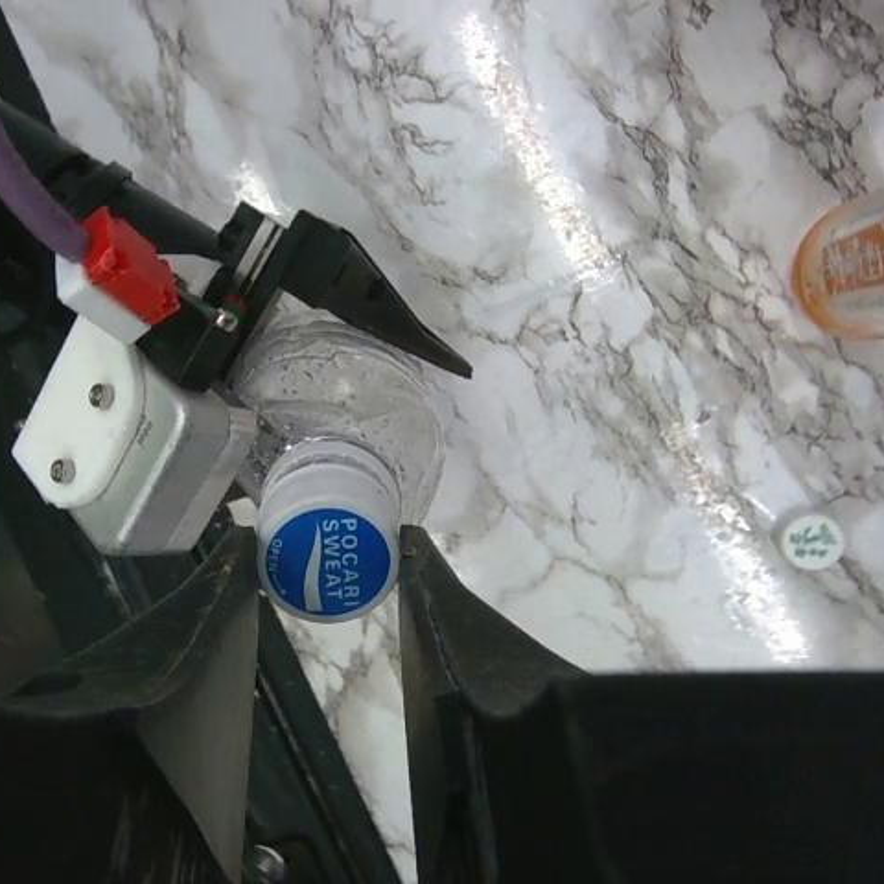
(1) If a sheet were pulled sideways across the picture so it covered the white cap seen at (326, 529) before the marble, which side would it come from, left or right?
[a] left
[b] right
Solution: [a]
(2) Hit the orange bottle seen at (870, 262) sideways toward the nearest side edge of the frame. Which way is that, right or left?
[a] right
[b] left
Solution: [a]
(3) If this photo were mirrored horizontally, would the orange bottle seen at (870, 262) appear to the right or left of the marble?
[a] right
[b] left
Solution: [b]
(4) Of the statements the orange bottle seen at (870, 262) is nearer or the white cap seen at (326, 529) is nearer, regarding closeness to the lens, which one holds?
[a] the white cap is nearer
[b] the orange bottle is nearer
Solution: [a]
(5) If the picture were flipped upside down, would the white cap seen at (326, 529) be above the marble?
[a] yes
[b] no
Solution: [a]
